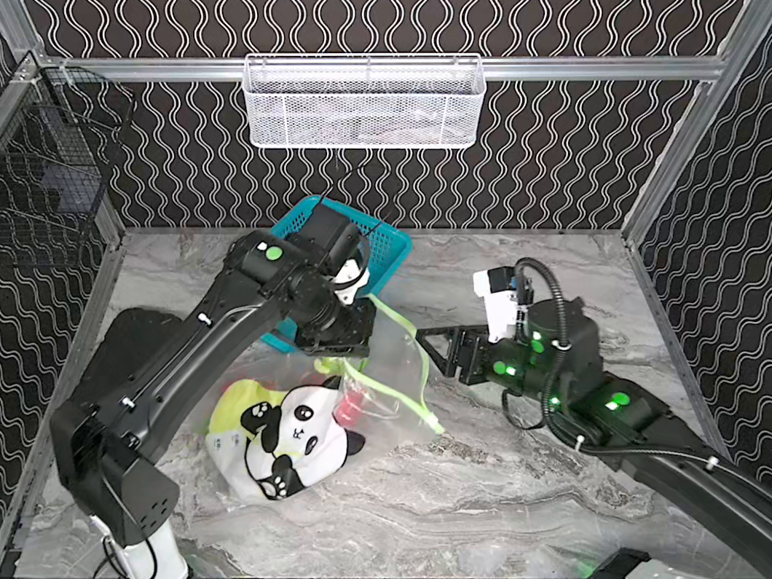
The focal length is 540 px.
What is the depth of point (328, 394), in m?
0.76
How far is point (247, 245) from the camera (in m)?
0.54
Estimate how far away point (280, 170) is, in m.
1.15
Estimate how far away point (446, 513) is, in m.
0.85
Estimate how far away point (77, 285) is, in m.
1.13
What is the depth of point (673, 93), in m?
1.00
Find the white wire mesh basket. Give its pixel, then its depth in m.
(311, 101), 1.042 m
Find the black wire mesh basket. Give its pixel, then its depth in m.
(35, 182), 0.966 m
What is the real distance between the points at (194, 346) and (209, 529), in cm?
48.7
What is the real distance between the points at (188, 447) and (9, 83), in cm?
67.0
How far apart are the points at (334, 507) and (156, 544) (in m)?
0.35
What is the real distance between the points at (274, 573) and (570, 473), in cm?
49.5
